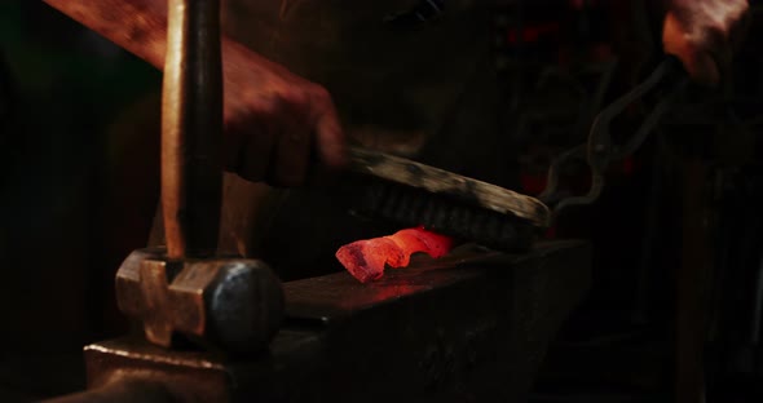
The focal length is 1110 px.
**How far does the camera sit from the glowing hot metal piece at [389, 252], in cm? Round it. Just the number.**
110

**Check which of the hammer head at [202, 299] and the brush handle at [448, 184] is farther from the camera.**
brush handle

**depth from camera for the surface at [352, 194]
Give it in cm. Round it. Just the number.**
96

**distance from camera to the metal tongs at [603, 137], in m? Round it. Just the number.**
1.31

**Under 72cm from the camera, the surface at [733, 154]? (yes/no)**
No.

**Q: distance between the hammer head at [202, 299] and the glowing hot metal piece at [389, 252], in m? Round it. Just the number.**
0.38

